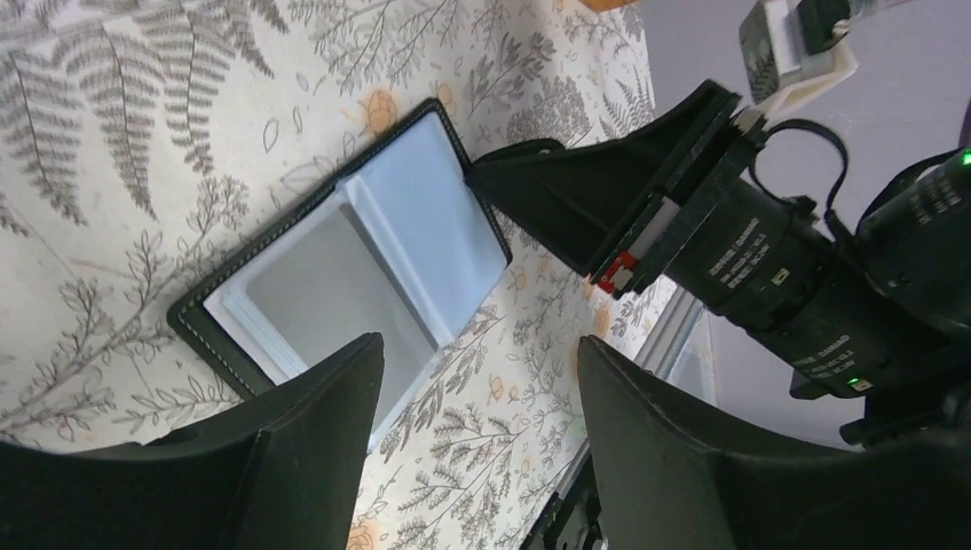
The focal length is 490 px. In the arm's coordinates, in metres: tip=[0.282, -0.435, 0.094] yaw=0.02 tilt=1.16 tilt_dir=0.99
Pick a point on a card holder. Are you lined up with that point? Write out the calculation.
Card holder: at (389, 199)
Spot straight below the gripper: (322, 324)
Offset right in the picture ≈ 0.029 m
Offset up in the picture ≈ 0.052 m
Picture right, in the arm's axes = (cos(yaw), sin(yaw)) = (cos(0.02), sin(0.02)) = (1.000, 0.020)
Picture up, in the arm's axes = (-sin(yaw), cos(yaw)) = (-0.020, 1.000)
Move = offset right × picture right + offset up × picture up = 0.029 × (1.000, 0.020) + 0.052 × (-0.020, 1.000) = (0.028, 0.053) m
Goal = tip + move = (0.282, -0.435) + (0.028, 0.053) = (0.310, -0.382) m
Distance to move = √(0.028² + 0.053²) = 0.060 m
Lined up (within 0.02 m)? 0.060 ≥ 0.02, so no
